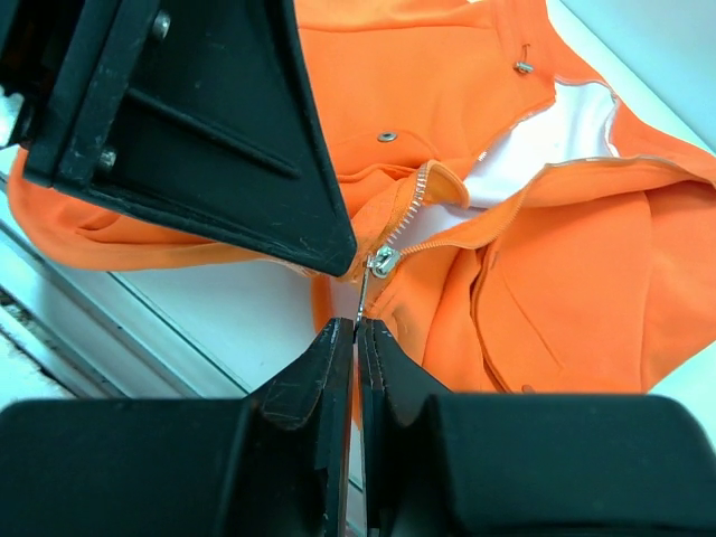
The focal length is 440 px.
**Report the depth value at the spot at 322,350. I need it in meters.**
~0.107 meters

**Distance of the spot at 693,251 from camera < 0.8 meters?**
yes

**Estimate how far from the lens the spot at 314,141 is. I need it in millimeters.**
~116 millimeters

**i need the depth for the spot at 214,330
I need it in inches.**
~11.9 inches

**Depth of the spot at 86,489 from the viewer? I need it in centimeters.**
~3.0 centimeters

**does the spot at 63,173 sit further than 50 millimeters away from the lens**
yes

